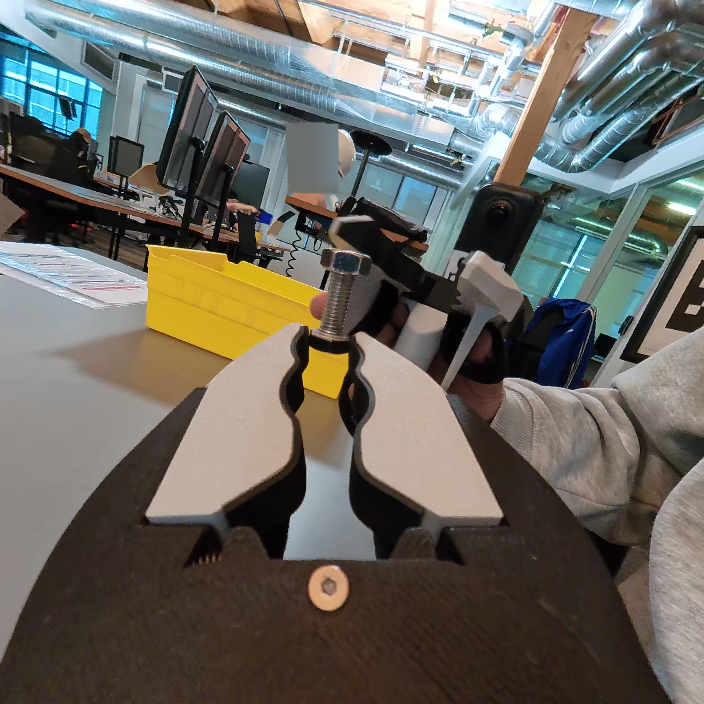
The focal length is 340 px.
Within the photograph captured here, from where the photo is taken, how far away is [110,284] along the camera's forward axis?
0.55 m

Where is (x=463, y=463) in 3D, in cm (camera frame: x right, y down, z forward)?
(2.4, 2.4, 7.4)

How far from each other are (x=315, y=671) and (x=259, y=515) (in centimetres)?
2.9

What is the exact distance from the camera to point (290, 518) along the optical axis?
0.22m

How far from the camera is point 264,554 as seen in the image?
56 mm

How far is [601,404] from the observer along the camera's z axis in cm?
33.3

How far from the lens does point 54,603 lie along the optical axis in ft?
0.16

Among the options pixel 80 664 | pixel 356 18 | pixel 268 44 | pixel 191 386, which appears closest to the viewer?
pixel 80 664

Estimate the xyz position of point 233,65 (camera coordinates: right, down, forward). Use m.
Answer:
(-1.694, -4.055, 4.811)

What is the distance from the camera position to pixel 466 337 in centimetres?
16.2

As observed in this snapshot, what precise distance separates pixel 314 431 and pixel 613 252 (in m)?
4.16

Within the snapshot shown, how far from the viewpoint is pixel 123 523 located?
0.196 feet

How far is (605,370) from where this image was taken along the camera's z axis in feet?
9.26

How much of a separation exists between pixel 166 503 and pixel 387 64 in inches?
198.02

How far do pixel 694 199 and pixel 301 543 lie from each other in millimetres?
4586

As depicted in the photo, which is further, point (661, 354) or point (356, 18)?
point (356, 18)

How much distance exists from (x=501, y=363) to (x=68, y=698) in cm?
21.1

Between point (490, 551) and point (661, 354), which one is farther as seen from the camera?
point (661, 354)

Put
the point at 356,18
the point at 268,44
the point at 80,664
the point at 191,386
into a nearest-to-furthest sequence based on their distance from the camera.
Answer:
1. the point at 80,664
2. the point at 191,386
3. the point at 356,18
4. the point at 268,44

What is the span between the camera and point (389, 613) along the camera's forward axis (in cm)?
4.7

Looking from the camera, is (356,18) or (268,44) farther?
(268,44)

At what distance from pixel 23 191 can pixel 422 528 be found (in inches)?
118.20

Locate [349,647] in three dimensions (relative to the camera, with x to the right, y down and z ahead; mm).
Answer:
(0, 39, 43)
